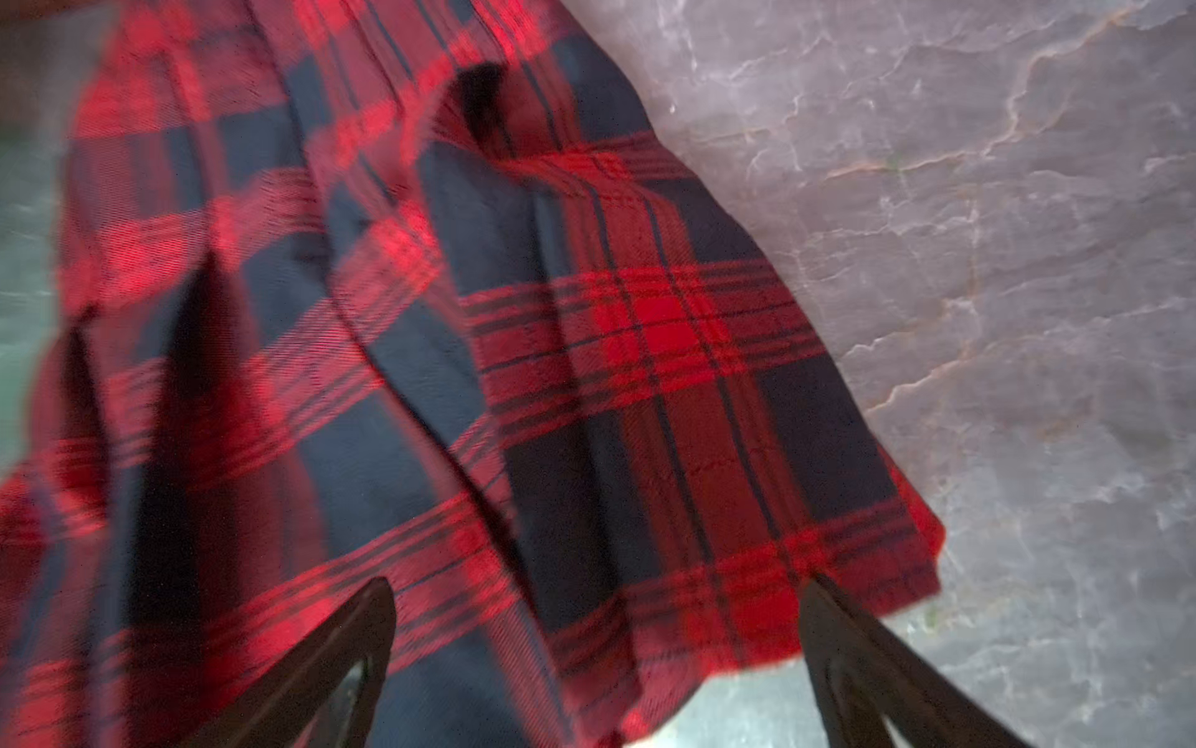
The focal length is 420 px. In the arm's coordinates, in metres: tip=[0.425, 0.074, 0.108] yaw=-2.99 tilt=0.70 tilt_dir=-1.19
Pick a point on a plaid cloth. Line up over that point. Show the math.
Plaid cloth: pixel (433, 349)
Spot straight below the gripper: (626, 533)
Offset right in the image ≈ -0.060 m
Offset up in the image ≈ 0.065 m
Image right, in the arm's axes = (cos(yaw), sin(yaw)) = (cos(-2.99), sin(-2.99)) = (-0.989, -0.151)
Image up, in the arm's axes = (-sin(yaw), cos(yaw)) = (0.151, -0.989)
Move = offset right · image right + offset up · image up = -0.060 · (-0.989, -0.151) + 0.065 · (0.151, -0.989) = (0.069, -0.055) m
Target = tip + move = (0.425, 0.074) + (0.069, -0.055) = (0.494, 0.019) m
Length of the move = √(0.069² + (-0.055)²) = 0.088 m
Lined up to begin with (within 0.02 m)? 0.088 ≥ 0.02, so no
